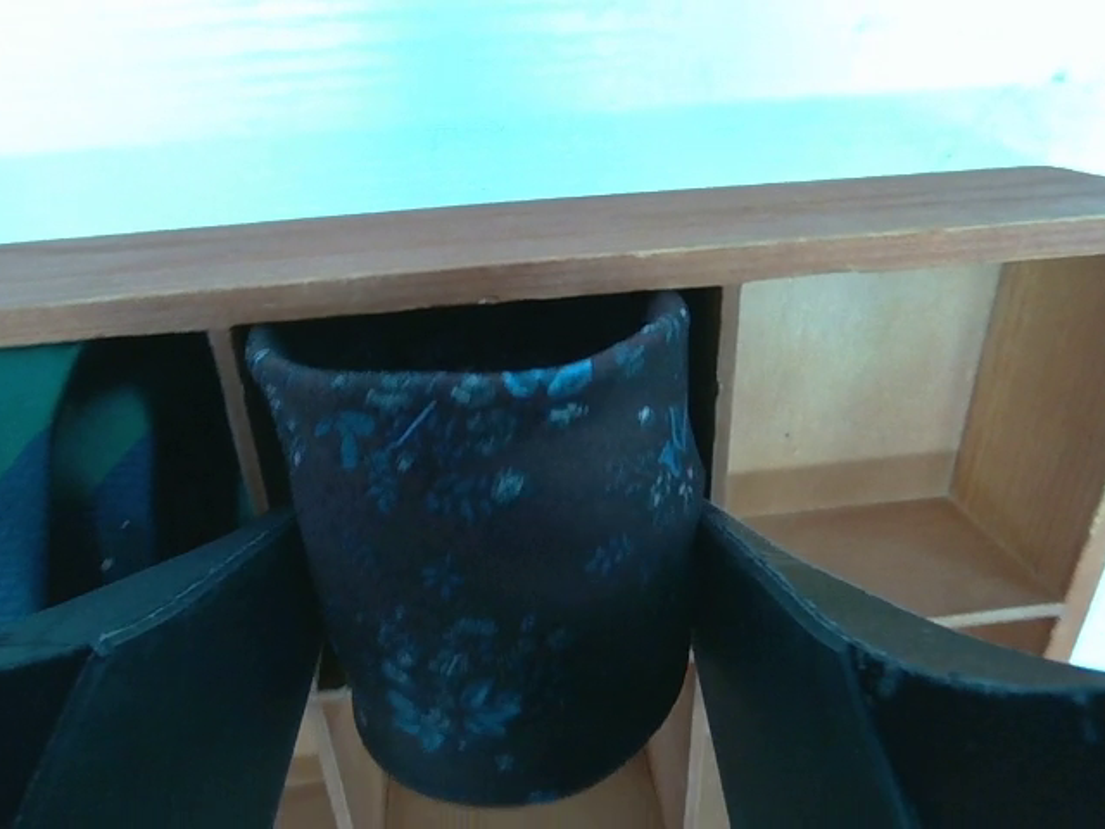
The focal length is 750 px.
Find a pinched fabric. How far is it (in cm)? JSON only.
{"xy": [499, 482], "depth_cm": 9.7}
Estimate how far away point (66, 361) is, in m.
0.115
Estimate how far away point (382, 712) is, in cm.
11.8
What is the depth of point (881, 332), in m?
0.184
